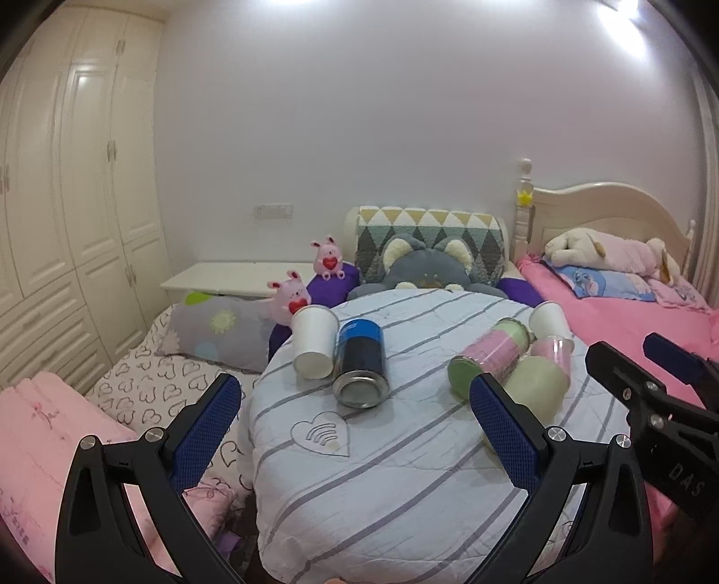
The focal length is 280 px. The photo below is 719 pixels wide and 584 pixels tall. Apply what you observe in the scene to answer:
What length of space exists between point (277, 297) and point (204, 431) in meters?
0.667

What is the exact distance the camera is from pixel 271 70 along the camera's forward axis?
3.481 ft

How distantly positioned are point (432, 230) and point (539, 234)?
60.3cm

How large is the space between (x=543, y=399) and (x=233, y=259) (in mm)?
1707

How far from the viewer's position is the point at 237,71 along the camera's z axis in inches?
42.54

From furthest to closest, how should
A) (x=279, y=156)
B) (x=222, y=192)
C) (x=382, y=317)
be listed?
(x=222, y=192)
(x=279, y=156)
(x=382, y=317)

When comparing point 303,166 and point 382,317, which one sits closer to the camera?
point 382,317

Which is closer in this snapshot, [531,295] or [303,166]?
[531,295]

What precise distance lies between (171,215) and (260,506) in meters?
1.919

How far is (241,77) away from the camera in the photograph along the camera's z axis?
109.5cm

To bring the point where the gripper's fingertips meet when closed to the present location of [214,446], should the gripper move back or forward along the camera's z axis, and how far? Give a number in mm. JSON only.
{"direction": "back", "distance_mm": 50}

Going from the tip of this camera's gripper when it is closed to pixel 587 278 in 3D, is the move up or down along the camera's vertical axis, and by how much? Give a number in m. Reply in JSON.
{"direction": "up", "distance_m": 0.107}

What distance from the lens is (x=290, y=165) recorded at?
4.252ft

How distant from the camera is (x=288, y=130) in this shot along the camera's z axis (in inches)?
47.69

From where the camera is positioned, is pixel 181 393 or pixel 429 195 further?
pixel 429 195

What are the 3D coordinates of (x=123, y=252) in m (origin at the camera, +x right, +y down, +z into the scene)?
(-1.446, -0.270, 1.294)

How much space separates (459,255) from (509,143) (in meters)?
0.651

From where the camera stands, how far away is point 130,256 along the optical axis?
135.5 centimetres

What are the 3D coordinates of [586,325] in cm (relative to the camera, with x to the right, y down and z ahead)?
(77.8, 10.0, 67.5)

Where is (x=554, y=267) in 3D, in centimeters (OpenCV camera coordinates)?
(92.5, -13.0, 102.4)

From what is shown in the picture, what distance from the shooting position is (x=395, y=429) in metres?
0.280

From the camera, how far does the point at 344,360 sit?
1.028 feet

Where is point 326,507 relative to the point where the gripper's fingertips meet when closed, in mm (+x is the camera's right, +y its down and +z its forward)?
(-23, 156, 64)

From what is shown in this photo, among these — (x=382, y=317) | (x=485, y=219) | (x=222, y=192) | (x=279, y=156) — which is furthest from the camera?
(x=222, y=192)

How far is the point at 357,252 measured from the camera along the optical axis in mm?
1202

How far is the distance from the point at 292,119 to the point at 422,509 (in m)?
1.514

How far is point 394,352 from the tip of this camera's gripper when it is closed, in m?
0.291
